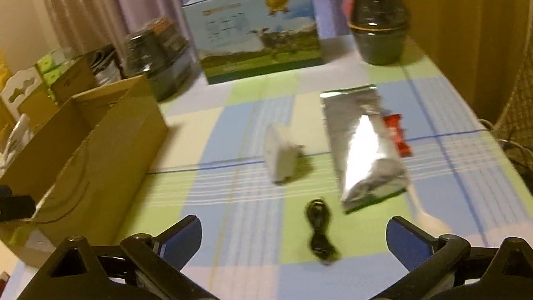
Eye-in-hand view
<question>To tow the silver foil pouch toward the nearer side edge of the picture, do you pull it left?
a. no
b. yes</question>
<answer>a</answer>
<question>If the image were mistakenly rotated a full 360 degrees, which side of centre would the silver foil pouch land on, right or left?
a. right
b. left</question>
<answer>a</answer>
